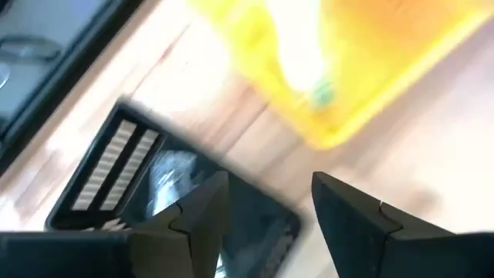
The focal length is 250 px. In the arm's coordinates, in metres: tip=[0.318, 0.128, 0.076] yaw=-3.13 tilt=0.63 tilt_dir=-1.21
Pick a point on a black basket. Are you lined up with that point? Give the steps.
Black basket: pixel (123, 166)
Where the gripper would land, going straight down: (290, 192)
Gap right in the picture ≈ -0.133 m
Gap up in the picture ≈ 0.021 m
Picture right, in the arm's axes = (cos(yaw), sin(yaw)) = (cos(-3.13), sin(-3.13)) = (-1.000, -0.012)
Picture up, in the arm's axes = (-sin(yaw), cos(yaw)) = (0.012, -1.000)
Move = gap right × picture right + gap up × picture up = -0.133 × (-1.000, -0.012) + 0.021 × (0.012, -1.000) = (0.133, -0.019) m
Goal = tip + move = (0.318, 0.128) + (0.133, -0.019) = (0.451, 0.109) m
Length of the move = √(0.133² + (-0.019)²) = 0.134 m
Lined up (within 0.02 m)? 0.134 ≥ 0.02, so no
